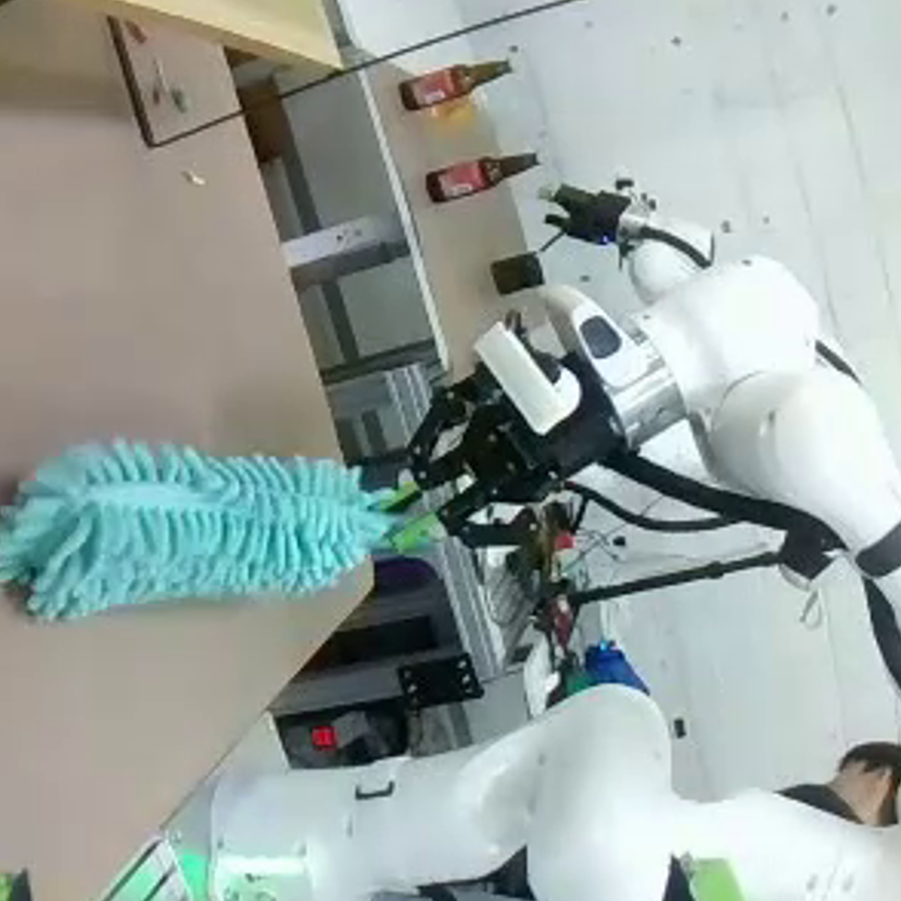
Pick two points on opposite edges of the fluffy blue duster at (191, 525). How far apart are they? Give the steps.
Physical size ≈ 8.9 cm
Opposite edges: (183, 449), (199, 596)
Size in pixels = √((199 - 183)² + (596 - 449)²) = 148 px
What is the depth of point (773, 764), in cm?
336.3
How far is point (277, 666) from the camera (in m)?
0.834
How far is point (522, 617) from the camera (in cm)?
222.7
